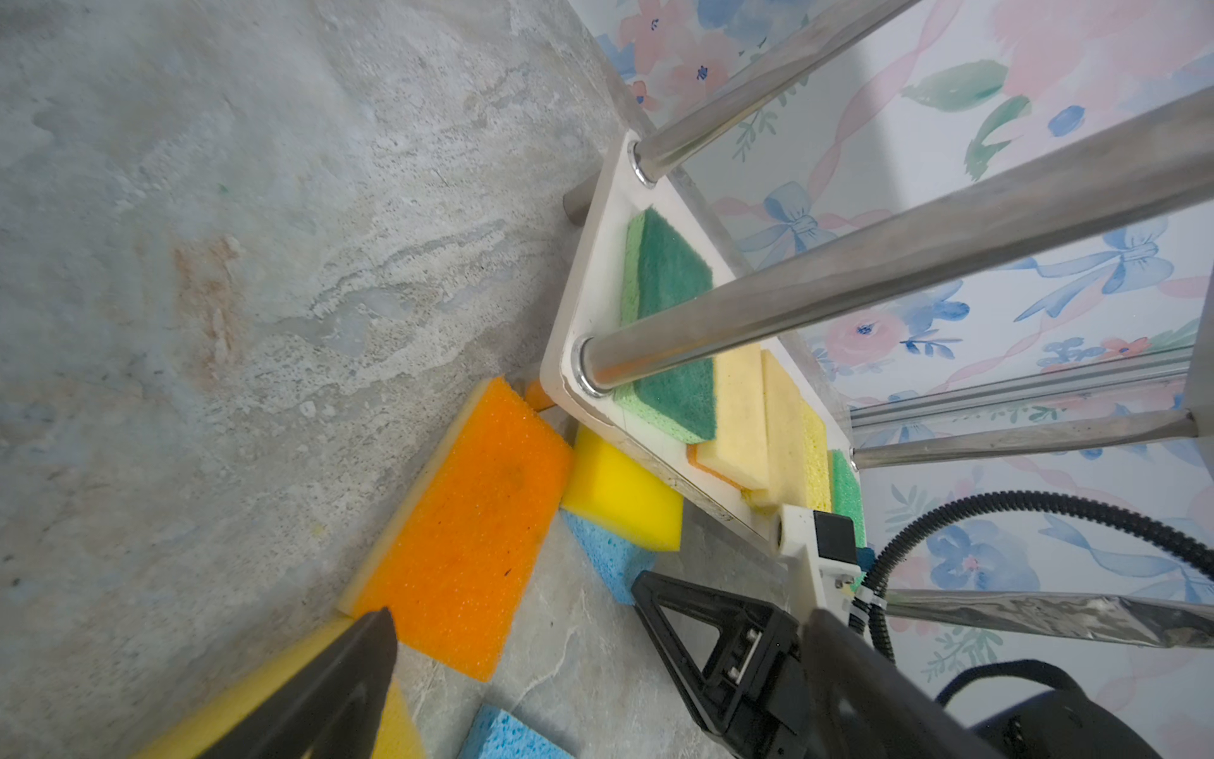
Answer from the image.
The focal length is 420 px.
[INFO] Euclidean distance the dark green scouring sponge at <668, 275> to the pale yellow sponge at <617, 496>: 4.8 inches.
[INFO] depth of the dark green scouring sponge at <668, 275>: 9.7 inches.
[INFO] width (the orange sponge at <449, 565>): 2.7 inches.
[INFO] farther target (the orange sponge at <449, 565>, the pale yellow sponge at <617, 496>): The pale yellow sponge.
